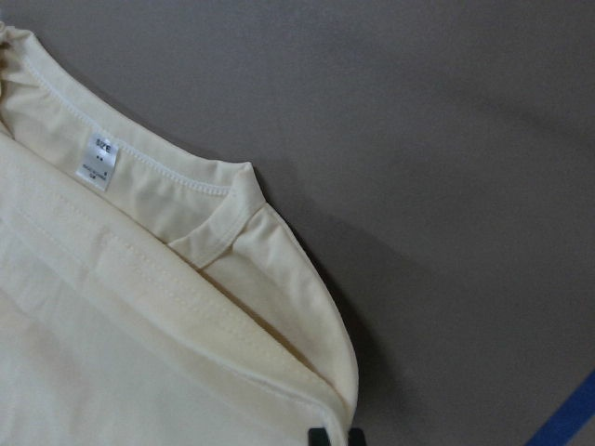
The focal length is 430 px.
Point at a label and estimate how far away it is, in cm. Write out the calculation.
Pixel: (98, 163)
Opposite edges: (90, 182), (107, 138)
Size in pixels = √((107 − 90)² + (182 − 138)²) = 47 px
True size ≈ 2.8 cm
Depth = focal length × true size ÷ size in pixels = 430 × 2.8 ÷ 47 = 25.6 cm
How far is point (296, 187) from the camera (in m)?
0.21
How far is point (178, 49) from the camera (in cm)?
22.2
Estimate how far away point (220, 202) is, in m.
0.22
